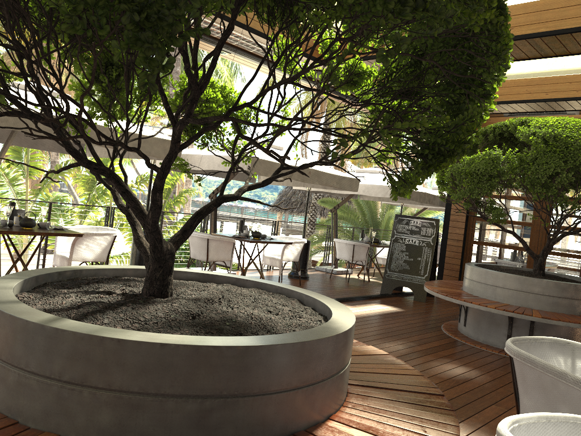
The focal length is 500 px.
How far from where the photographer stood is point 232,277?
304 cm

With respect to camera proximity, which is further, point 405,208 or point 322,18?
point 405,208

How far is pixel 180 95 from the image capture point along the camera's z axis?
347 centimetres

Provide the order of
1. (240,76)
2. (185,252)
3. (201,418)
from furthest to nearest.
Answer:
(240,76)
(185,252)
(201,418)

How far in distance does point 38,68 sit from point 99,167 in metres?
0.82

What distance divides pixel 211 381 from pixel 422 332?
16.0ft

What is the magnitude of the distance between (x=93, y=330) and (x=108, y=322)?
22 centimetres

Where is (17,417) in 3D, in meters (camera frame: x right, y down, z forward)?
(-0.88, 0.68, 1.63)

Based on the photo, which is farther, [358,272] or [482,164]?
[358,272]

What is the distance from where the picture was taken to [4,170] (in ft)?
39.7

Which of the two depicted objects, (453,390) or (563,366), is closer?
(563,366)

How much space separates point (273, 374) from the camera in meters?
1.69

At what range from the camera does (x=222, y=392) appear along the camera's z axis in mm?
1610

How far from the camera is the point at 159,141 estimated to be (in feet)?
17.4

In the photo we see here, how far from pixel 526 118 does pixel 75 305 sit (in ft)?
17.0

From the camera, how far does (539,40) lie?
4305 millimetres

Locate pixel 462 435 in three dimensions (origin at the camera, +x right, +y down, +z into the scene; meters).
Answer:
(1.09, 1.44, 3.19)

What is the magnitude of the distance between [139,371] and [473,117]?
1442 millimetres

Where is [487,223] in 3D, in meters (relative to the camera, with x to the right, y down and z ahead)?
(3.68, 0.28, 9.43)

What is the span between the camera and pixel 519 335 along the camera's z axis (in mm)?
5467

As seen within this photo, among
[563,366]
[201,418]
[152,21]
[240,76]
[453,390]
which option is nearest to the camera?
[152,21]

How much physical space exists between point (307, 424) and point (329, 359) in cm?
24

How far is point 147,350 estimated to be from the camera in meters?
1.55
